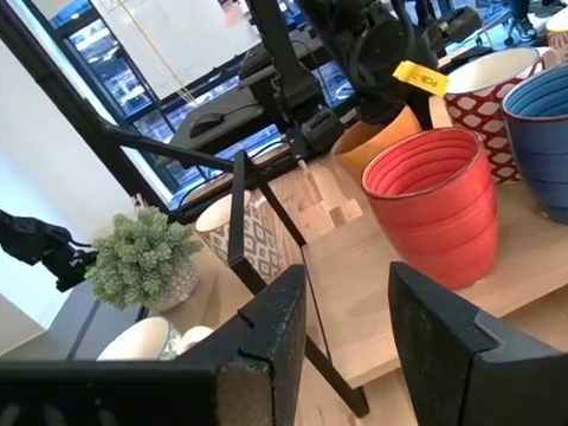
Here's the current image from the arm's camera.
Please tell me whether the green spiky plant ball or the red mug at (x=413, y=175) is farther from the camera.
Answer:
green spiky plant ball
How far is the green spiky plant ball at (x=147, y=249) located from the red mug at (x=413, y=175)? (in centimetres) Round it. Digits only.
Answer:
36
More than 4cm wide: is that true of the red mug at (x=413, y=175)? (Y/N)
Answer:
Y
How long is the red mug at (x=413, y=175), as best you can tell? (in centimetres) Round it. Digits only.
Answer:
12
